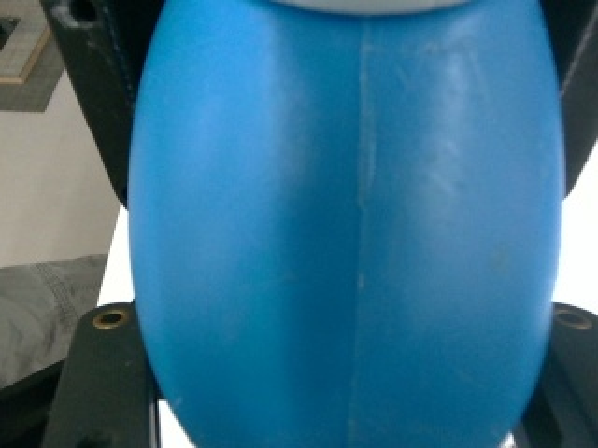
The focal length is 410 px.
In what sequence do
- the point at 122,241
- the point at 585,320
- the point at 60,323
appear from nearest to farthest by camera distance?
the point at 585,320
the point at 122,241
the point at 60,323

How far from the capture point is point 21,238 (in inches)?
40.28

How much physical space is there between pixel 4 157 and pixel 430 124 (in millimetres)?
1422

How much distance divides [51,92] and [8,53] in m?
0.259

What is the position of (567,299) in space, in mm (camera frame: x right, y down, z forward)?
(165, 47, 259)

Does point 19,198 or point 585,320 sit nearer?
point 585,320

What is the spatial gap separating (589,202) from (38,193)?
122.4 cm

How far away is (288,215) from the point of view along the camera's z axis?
4.9 centimetres

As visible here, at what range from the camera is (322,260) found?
2.00 inches

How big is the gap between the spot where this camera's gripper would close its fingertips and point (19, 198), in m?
1.244

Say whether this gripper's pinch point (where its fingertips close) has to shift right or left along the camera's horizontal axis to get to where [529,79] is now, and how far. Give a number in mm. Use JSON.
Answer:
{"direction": "right", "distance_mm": 24}

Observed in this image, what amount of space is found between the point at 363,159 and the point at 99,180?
3.995ft

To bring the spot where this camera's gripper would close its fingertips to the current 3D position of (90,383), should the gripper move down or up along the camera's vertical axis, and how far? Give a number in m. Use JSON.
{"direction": "down", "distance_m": 0.019}

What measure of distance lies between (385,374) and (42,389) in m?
0.061

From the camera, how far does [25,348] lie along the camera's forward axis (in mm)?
323

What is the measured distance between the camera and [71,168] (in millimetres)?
1129

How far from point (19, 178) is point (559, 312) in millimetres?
1344

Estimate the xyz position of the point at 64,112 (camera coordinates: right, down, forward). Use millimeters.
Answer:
(-743, -352, 1238)

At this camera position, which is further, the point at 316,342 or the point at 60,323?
the point at 60,323

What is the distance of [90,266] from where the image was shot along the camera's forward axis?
1.267 feet

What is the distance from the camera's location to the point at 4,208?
106.5 cm

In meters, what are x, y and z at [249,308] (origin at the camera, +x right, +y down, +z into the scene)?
(-0.007, 0.011, 0.053)

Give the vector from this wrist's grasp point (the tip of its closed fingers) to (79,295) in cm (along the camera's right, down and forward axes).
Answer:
(-20.3, 5.9, 24.6)

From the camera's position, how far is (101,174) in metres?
1.128

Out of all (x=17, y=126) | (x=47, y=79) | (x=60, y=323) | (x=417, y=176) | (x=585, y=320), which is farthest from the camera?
(x=47, y=79)

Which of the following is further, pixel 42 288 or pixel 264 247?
pixel 42 288

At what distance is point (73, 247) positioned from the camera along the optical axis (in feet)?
3.316
